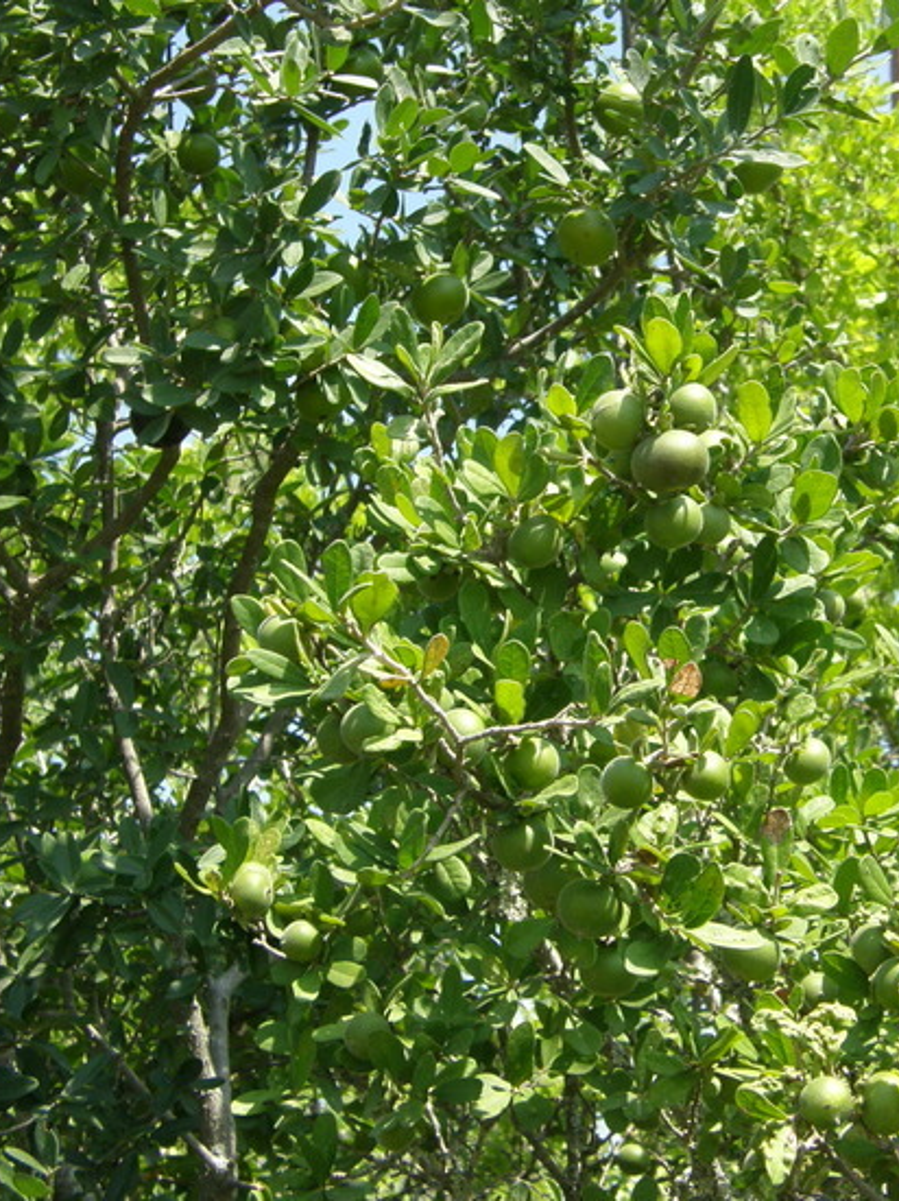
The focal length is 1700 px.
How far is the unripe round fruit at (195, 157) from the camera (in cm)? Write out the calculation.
Edges: (176, 154), (220, 154)
True size: about 9.0 cm
Size in pixels = 220 - 176 = 44 px
Depth = focal length * true size / size in pixels = 1700 * 9.0 / 44 = 347.7 cm
